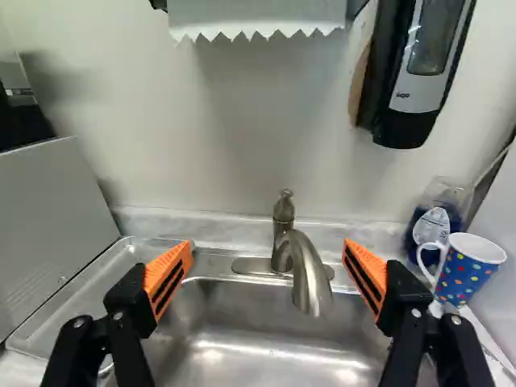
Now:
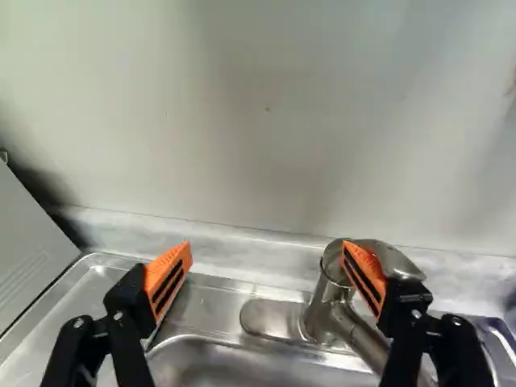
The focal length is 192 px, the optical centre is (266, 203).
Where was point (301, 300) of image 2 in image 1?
[271, 255]
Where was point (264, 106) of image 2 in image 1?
[243, 140]
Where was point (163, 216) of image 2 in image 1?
[181, 208]
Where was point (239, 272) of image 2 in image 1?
[230, 244]
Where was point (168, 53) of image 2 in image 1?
[197, 117]
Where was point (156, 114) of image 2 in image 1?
[187, 145]
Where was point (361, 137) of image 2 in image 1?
[291, 154]
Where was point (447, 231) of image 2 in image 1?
[350, 205]
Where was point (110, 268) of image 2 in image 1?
[139, 247]
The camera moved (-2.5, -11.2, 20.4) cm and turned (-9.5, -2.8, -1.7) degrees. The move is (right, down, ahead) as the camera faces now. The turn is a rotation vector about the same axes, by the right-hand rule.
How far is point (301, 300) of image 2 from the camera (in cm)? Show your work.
Same point in image 1: (271, 255)
Lens distortion: small
Corrected for the turn = (271, 255) rotated by (9.5, 2.8, 1.7) degrees = (279, 222)
Shift in y = 222 − 300 = -78 px
Pixels from centre = 222 − 203 = 19 px
Depth = (focal length × move down − pixels from centre × move ahead) / shift = (192 × (-11.2) − 19 × 20.4) / (-78) = (-2150.4 − 387.6) / (-78) = -2538 / (-78) = 32.5 cm
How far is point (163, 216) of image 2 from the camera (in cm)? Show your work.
Same point in image 1: (181, 208)
Lens distortion: small
Corrected for the turn = (181, 208) rotated by (9.5, 2.8, 1.7) degrees = (192, 174)
Shift in y = 174 − 216 = -42 px
Pixels from centre = 174 − 203 = -29 px
Depth = (focal length × move down − pixels from centre × move ahead) / shift = (192 × (-11.2) − (-29) × 20.4) / (-42) = (-2150.4 − (-591.6)) / (-42) = -1558.8 / (-42) = 37.1 cm
